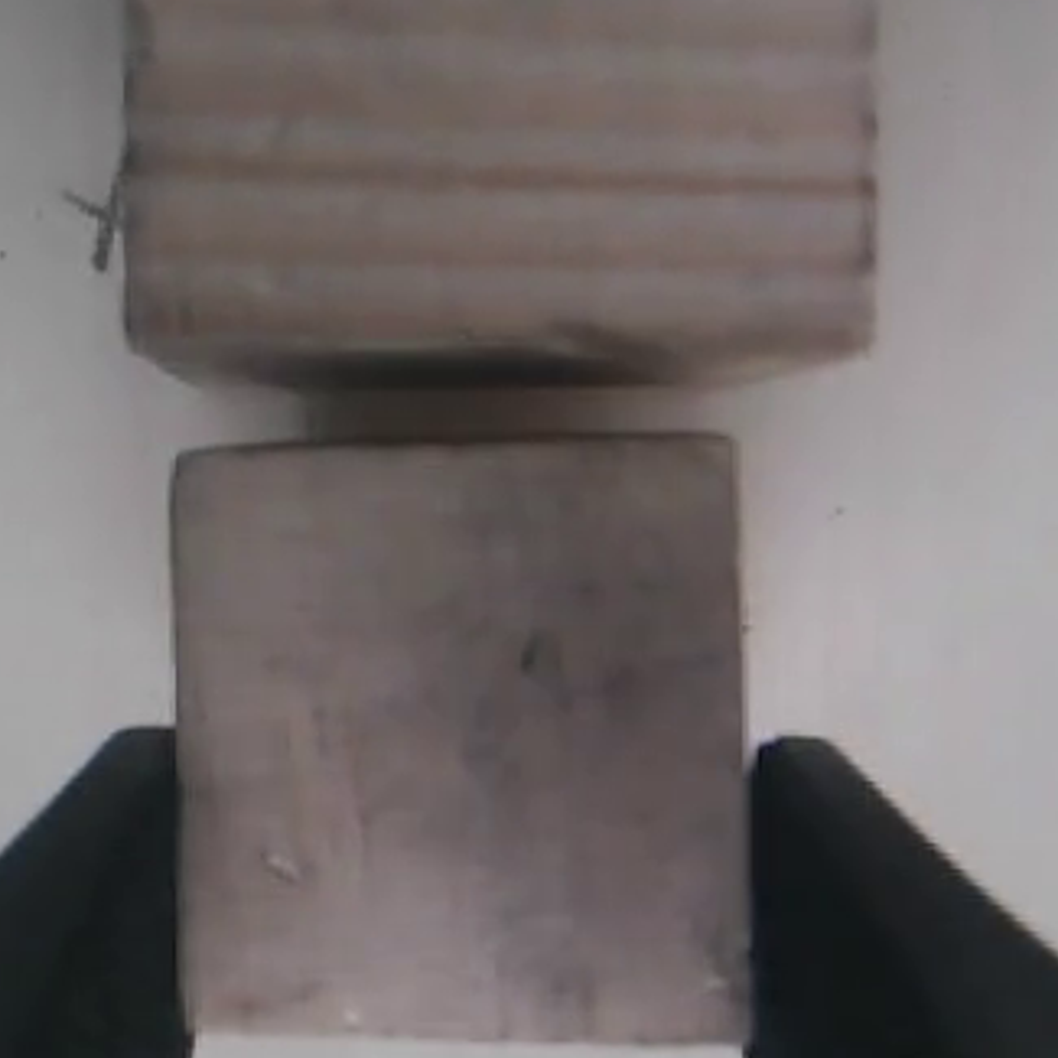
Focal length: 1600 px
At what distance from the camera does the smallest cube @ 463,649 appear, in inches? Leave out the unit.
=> 4.3
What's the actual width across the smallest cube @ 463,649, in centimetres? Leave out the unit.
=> 3.8
